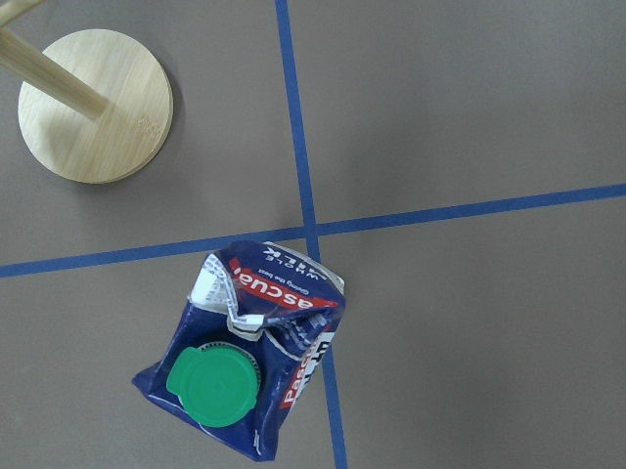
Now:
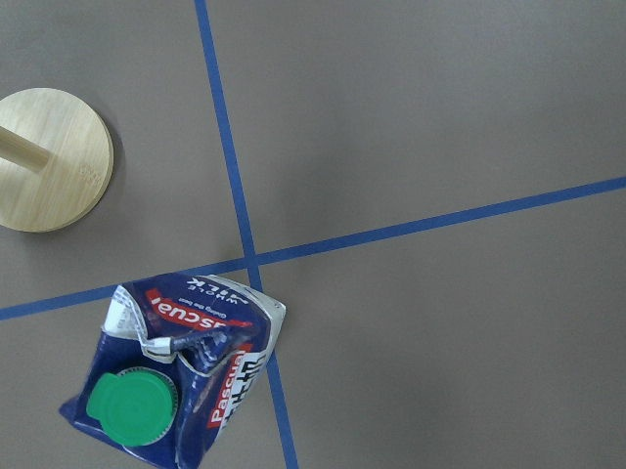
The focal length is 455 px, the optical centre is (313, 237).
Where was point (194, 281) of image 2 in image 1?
[270, 251]
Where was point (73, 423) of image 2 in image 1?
[147, 395]
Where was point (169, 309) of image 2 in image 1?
[250, 280]
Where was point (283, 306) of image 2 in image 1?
[341, 281]
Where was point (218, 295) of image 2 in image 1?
[297, 269]
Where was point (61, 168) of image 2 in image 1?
[118, 117]
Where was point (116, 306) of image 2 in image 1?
[207, 276]
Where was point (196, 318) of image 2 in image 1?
[278, 292]
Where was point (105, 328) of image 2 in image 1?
[191, 299]
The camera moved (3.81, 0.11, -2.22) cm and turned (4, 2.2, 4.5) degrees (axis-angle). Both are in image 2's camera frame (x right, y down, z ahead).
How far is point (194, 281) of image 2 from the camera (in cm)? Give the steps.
Match in image 1: (270, 251)
Lens distortion: small
Corrected for the turn = (270, 251) rotated by (-4, -2.2, -4.5) degrees = (255, 287)
Shift in x = 255 - 194 = 61 px
Pixels from centre = 255 - 313 = -58 px
Depth = (focal length × move right - pixels from centre × move ahead) / shift = (455 × 3.81 - (-58) × (-2.22)) / 61 = (1733.55 - 128.76) / 61 = 1604.79 / 61 = 26.3 cm
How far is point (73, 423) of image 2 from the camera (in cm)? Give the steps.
Match in image 1: (147, 395)
Lens distortion: small
Corrected for the turn = (147, 395) rotated by (-4, -2.2, -4.5) degrees = (137, 448)
Shift in x = 137 - 73 = 64 px
Pixels from centre = 137 - 313 = -176 px
Depth = (focal length × move right - pixels from centre × move ahead) / shift = (455 × 3.81 - (-176) × (-2.22)) / 64 = (1733.55 - 390.72) / 64 = 1342.83 / 64 = 21.0 cm
